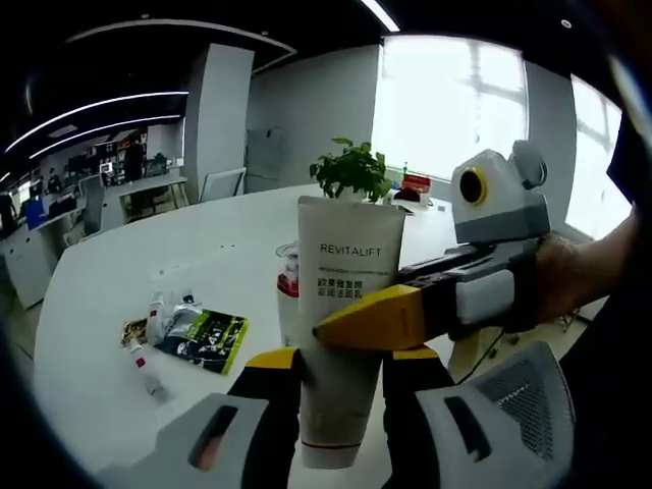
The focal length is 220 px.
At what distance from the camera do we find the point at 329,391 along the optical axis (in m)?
0.101

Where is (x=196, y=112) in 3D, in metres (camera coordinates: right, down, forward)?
(-1.728, -1.684, 1.976)

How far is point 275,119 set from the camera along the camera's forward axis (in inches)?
117.53

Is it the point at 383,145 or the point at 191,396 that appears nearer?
the point at 191,396

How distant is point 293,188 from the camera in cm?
144.6

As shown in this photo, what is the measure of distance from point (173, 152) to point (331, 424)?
6.624 m

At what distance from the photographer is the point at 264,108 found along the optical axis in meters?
3.034

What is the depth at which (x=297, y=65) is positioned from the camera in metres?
2.479

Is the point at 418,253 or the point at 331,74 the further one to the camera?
the point at 331,74

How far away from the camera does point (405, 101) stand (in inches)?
76.74

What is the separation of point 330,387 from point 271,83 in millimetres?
4060

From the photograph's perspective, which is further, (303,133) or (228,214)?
(303,133)

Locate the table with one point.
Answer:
(122, 275)

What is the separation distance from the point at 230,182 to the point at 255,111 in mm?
2820

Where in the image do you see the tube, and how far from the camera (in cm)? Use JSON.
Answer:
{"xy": [342, 302], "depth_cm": 9.8}

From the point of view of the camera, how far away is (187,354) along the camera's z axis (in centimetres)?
24.3

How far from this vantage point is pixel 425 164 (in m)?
2.096

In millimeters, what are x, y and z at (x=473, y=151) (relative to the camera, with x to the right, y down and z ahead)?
(1484, -963, 1729)

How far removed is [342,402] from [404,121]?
258.0 cm
